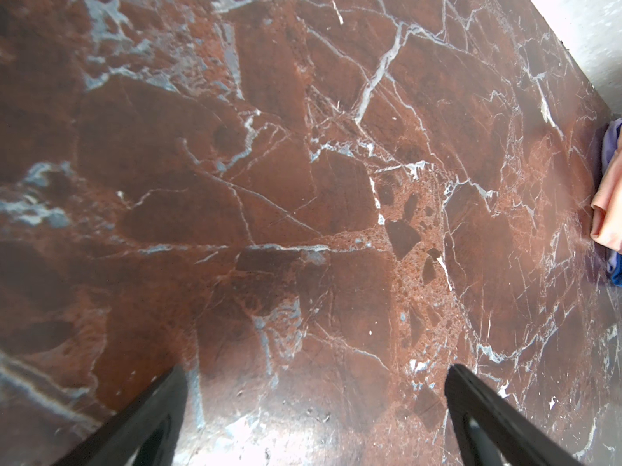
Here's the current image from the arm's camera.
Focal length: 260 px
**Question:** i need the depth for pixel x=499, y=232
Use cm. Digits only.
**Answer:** 22.4

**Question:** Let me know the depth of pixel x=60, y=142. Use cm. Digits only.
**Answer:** 8.8

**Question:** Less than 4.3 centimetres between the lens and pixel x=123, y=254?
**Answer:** No.

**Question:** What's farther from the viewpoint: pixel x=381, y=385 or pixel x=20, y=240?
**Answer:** pixel x=381, y=385

